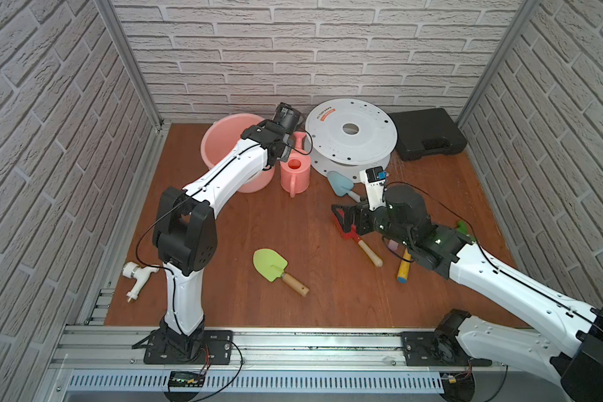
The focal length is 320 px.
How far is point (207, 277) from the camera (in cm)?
86.7
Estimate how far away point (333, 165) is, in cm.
108.2
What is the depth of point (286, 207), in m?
1.009
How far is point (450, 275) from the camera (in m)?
0.552
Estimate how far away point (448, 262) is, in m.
0.534
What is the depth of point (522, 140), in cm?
93.4
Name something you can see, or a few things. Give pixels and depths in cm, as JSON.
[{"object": "black plastic tool case", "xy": [423, 132], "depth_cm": 111.0}, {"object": "black round connector box", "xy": [462, 385], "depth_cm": 72.0}]
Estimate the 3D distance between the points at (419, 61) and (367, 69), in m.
0.172
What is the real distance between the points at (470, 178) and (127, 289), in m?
1.099
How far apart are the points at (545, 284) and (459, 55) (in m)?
0.710
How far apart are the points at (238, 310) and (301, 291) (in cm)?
16.6
